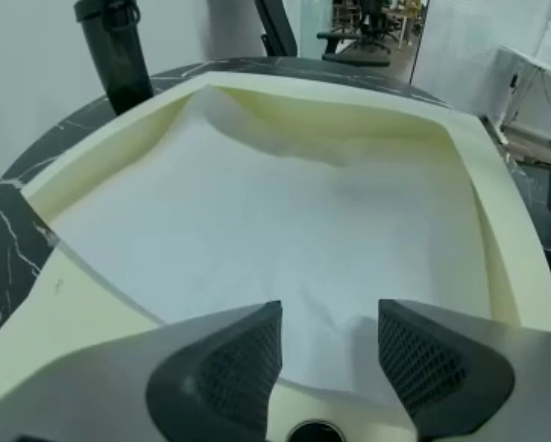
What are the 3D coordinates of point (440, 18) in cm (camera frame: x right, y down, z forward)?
(121.1, -157.5, 106.8)

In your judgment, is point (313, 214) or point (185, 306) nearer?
point (185, 306)

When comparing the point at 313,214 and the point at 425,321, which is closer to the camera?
the point at 425,321

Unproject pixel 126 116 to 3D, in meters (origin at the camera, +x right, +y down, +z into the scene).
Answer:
(-0.147, -0.095, 0.195)

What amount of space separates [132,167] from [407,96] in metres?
0.41

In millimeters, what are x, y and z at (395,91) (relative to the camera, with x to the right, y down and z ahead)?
(203, -226, 323)

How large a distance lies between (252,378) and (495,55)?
2369mm

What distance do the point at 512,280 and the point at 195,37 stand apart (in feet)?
3.64

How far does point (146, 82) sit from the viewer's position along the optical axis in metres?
0.32

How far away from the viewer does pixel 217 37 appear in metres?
0.83

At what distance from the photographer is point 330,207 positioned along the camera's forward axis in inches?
6.68

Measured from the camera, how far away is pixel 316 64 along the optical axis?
436mm

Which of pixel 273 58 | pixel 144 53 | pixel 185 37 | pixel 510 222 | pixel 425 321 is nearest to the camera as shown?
pixel 425 321

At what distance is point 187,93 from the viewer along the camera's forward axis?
215 millimetres

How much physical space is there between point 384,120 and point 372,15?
3910 millimetres

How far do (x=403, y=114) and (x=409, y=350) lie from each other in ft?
0.58

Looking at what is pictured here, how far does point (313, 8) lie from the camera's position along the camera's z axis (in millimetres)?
1204

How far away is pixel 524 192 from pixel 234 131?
1.097 feet

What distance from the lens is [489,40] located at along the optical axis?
3.136ft

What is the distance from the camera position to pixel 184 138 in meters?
0.22

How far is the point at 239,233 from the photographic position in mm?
172

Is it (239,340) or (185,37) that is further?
(185,37)

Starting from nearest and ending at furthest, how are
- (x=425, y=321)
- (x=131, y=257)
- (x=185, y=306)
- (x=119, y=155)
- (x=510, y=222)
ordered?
1. (x=425, y=321)
2. (x=510, y=222)
3. (x=185, y=306)
4. (x=131, y=257)
5. (x=119, y=155)
